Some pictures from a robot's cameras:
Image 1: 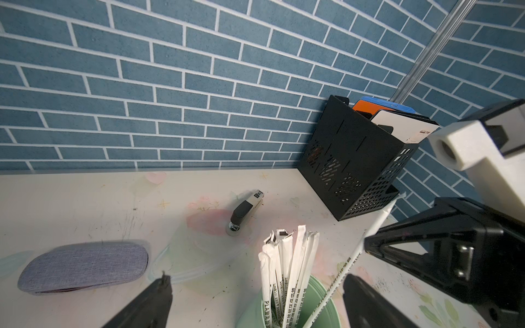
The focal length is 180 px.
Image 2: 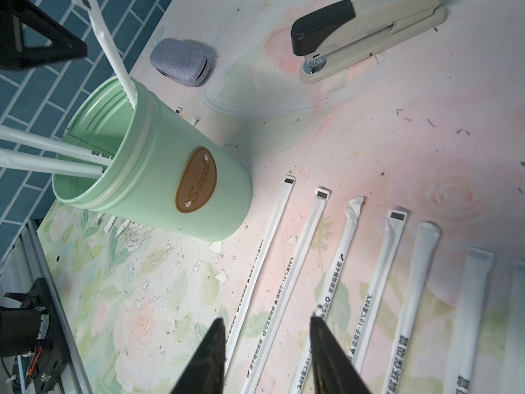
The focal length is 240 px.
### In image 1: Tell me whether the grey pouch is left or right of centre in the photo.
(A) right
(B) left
B

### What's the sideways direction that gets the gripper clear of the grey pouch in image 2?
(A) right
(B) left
A

